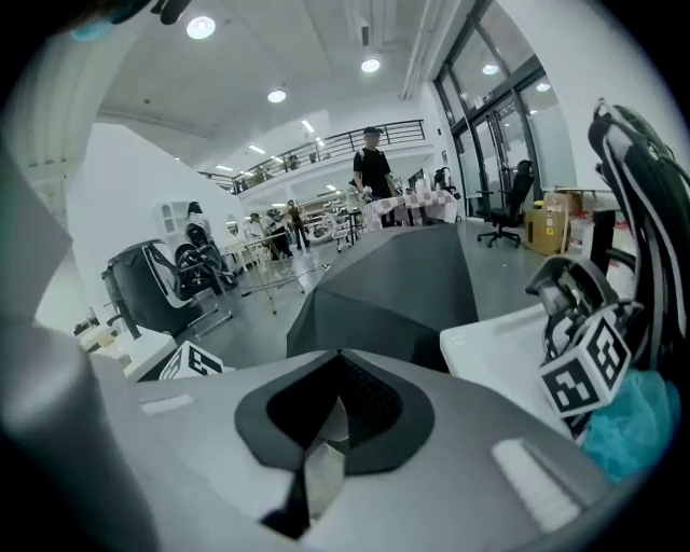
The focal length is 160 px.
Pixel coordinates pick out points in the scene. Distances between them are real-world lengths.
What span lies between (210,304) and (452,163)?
622.3 cm

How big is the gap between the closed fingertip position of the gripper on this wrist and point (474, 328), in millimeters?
233

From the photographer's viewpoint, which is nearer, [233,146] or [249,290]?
[249,290]

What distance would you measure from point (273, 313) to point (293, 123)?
699.1cm

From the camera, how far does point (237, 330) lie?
4.083 ft

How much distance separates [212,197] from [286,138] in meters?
4.268

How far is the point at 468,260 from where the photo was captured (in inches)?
61.95

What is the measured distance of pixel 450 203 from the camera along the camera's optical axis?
4.174ft

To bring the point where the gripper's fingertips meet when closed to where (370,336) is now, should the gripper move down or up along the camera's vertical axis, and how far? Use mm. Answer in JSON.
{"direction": "down", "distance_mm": 99}

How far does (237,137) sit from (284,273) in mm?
6367

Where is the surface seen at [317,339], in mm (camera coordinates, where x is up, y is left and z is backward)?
(-209, 72, -470)

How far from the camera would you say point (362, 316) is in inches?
15.25

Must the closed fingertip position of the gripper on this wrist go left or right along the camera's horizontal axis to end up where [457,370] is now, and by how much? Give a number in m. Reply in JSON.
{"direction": "right", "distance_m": 0.151}

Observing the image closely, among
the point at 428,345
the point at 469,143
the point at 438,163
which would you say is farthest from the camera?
the point at 438,163

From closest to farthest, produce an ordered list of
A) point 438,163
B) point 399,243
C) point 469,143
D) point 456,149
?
point 399,243 → point 469,143 → point 456,149 → point 438,163

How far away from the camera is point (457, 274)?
1.135 feet

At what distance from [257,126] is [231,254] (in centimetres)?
513.3

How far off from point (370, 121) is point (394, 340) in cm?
674.4

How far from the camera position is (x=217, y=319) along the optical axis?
1515mm

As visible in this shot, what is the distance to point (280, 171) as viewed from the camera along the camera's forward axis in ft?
17.800

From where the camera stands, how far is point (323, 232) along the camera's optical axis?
5636 millimetres

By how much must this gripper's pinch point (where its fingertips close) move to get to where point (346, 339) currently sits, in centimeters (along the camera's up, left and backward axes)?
(-12.2, -2.0, -28.8)

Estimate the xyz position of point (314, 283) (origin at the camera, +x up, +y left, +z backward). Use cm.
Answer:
(-15.6, 32.5, -193.9)

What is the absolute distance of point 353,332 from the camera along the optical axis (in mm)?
390

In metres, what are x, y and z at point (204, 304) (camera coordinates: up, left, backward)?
(-0.529, 2.091, -2.039)

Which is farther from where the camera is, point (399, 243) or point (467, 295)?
point (399, 243)

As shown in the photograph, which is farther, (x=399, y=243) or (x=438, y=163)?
(x=438, y=163)
